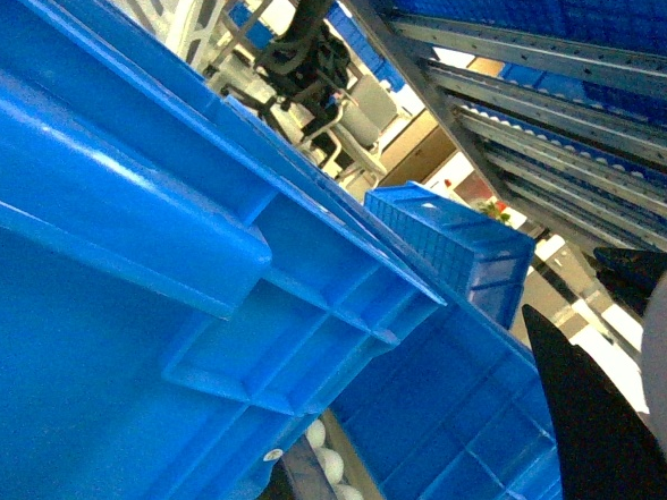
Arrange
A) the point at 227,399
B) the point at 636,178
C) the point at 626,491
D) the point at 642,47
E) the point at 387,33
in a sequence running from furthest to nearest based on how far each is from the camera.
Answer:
the point at 387,33, the point at 636,178, the point at 642,47, the point at 227,399, the point at 626,491

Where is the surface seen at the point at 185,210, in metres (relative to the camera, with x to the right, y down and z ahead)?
(-0.032, -0.009, 0.101)

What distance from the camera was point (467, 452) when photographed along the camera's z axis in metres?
0.36

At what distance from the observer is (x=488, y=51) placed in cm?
56.5

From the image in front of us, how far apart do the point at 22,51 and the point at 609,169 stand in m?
0.64

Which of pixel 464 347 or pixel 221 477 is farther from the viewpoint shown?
pixel 464 347

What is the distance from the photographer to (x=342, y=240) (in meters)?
0.16

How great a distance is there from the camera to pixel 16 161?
8.1 centimetres

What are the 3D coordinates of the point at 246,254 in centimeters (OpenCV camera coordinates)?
(-2.1, 0.1, 11.3)

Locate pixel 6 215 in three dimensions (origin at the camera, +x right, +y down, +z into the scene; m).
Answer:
(-0.058, -0.006, 0.083)

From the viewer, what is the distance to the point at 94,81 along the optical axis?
0.10 metres

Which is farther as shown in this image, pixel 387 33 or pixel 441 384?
pixel 387 33

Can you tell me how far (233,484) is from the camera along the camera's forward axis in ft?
0.66

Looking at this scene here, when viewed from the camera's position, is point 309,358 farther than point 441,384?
No

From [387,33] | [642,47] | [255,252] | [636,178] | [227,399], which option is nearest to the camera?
[255,252]

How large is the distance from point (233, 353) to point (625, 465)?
0.13 m

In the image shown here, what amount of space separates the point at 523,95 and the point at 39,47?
659 millimetres

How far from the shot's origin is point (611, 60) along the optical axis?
1.352 ft

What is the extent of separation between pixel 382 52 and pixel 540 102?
350mm

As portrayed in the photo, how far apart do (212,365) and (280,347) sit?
26mm

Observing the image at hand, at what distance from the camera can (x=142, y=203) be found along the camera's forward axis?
9.6cm

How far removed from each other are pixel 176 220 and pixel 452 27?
644 mm

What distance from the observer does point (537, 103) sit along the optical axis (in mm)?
623
